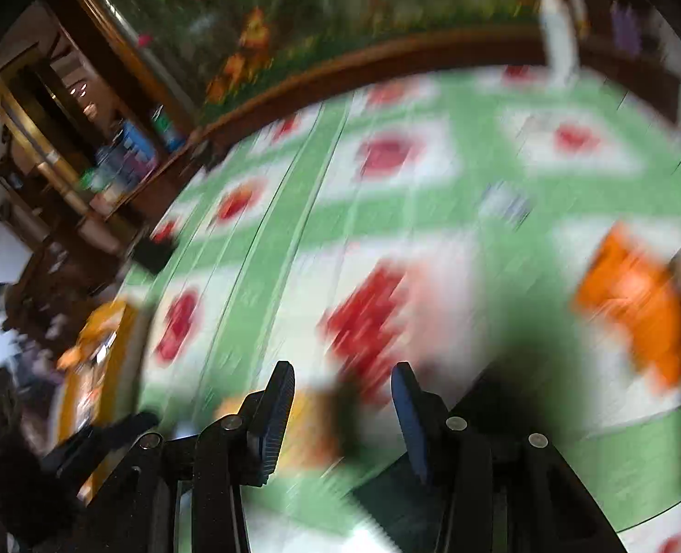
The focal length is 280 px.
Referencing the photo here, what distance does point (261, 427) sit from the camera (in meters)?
0.073

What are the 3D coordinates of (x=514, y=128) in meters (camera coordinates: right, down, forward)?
(0.181, -0.159, 0.227)

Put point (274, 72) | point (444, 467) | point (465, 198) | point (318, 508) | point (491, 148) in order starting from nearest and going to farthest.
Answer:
point (444, 467) < point (318, 508) < point (465, 198) < point (491, 148) < point (274, 72)

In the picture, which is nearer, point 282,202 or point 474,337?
point 474,337

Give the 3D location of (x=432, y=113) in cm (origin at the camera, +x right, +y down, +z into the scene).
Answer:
(11.4, -20.6, 30.0)

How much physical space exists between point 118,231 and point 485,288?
7.876 feet

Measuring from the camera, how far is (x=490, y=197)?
19.0cm

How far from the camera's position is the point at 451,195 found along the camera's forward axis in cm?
20.7

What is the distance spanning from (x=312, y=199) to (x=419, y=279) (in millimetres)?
154

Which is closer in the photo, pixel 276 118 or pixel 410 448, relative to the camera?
pixel 410 448

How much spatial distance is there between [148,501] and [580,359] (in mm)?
183

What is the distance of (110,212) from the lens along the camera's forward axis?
4.748 feet

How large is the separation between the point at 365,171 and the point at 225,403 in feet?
0.804

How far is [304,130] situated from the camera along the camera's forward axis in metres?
0.418

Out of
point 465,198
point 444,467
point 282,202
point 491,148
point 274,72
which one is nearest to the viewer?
point 444,467

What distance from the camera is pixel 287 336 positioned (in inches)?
7.54

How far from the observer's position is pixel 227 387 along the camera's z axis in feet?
0.612

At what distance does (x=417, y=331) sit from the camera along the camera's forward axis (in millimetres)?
155

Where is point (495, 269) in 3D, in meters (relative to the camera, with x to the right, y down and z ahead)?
(0.095, -0.005, 0.156)

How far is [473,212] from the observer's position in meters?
0.188

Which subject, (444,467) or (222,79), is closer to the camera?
(444,467)

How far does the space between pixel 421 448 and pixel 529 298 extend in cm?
11.6

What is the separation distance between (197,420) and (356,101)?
1.600 ft
